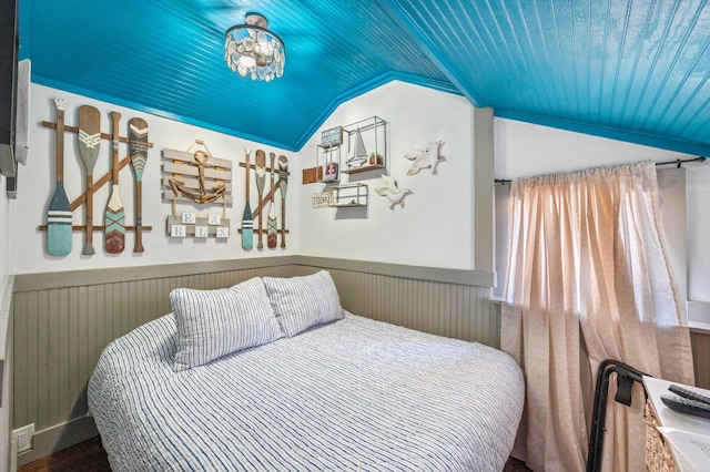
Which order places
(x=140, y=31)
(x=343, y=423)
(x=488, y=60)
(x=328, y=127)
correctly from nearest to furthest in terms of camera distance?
(x=343, y=423) → (x=488, y=60) → (x=140, y=31) → (x=328, y=127)

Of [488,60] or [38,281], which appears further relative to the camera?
[38,281]

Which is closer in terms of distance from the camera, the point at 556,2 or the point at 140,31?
the point at 556,2

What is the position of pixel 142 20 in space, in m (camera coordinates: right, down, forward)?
(-1.16, -1.18, 1.66)

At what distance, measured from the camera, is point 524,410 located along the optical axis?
183 cm

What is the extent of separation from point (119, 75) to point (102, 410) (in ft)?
6.32

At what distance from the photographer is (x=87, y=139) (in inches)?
74.0

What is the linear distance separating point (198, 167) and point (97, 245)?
0.84 metres

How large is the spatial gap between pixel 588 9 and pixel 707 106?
71cm

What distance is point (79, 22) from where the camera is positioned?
5.19ft

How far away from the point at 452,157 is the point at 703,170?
48.3 inches

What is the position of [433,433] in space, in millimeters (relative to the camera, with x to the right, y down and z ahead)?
(278, 704, 1083)

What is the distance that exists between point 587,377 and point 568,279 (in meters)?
0.54

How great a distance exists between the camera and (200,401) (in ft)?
4.25

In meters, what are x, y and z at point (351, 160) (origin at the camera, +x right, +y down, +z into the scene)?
(-0.03, -0.64, 2.56)

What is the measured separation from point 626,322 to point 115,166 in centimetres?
309

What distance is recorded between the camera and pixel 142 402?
1.27 metres

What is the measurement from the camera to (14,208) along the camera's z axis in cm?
163

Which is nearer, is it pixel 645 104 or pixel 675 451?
pixel 675 451

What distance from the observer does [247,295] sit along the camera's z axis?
6.40 feet

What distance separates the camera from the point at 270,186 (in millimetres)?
2873

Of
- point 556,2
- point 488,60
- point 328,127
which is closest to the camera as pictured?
point 556,2

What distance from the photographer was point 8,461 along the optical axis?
1239 mm
